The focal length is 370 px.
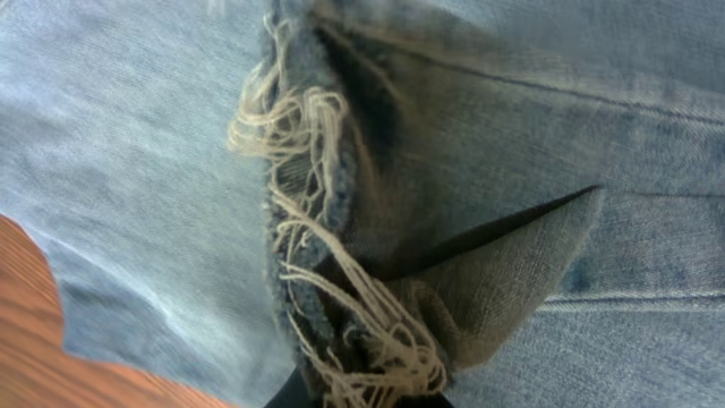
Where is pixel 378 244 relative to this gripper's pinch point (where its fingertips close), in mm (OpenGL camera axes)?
(7, 20, -32)

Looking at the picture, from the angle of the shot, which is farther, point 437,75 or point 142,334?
point 142,334

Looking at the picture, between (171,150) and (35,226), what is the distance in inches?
2.74

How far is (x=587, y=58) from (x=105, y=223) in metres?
0.184

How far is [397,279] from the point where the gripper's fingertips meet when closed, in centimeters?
3.5

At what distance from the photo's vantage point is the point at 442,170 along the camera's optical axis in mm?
125

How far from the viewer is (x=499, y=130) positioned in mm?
120

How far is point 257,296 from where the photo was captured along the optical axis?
0.147 m

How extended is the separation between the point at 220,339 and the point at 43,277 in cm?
12.8

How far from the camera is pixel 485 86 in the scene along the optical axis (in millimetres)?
118

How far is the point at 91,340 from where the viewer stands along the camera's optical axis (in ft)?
0.555

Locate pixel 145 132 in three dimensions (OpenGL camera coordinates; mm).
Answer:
(-85, 28, -145)

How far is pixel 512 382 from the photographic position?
0.431 ft

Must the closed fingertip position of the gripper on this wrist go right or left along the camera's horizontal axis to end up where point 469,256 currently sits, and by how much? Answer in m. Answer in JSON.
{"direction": "right", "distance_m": 0.038}

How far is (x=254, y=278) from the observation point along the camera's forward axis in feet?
0.479

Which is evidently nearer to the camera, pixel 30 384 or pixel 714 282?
pixel 714 282

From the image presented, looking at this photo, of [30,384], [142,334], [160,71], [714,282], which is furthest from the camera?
[30,384]

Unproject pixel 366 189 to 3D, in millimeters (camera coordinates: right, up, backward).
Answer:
(3, 4, -127)

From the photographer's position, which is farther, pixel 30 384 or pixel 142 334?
pixel 30 384

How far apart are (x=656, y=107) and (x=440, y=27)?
68 millimetres

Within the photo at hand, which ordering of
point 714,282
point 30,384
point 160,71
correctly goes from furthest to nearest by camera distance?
point 30,384 > point 160,71 > point 714,282

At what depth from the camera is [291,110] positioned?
5.19 inches

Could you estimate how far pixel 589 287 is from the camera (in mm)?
119

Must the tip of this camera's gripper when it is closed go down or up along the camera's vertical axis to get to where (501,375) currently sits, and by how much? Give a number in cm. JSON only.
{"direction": "down", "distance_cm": 2.8}

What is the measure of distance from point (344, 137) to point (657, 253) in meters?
0.106

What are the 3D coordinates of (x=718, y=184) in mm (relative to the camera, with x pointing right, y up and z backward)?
(106, 5, -107)
